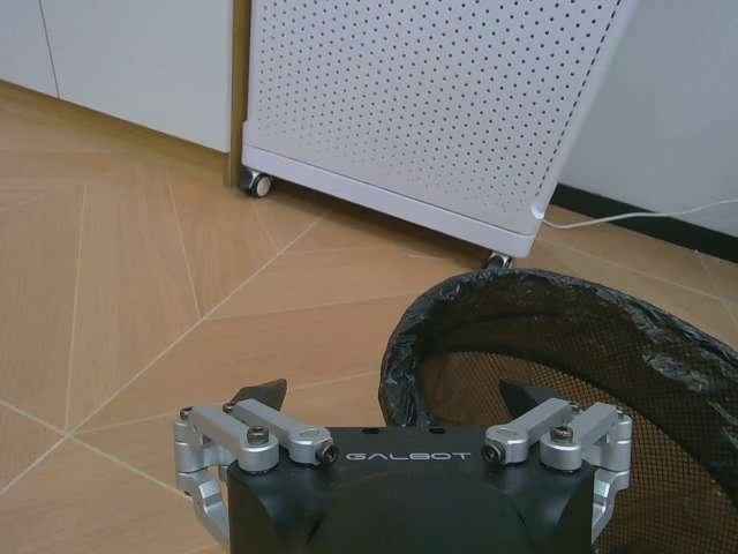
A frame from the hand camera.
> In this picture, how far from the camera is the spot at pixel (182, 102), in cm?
82.6 cm
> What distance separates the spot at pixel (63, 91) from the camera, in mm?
904 mm
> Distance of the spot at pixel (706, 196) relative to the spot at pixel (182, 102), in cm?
115.3 cm
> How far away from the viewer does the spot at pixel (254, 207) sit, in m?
0.860 m
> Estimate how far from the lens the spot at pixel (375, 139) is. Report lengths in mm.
751 mm
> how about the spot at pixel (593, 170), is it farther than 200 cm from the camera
no
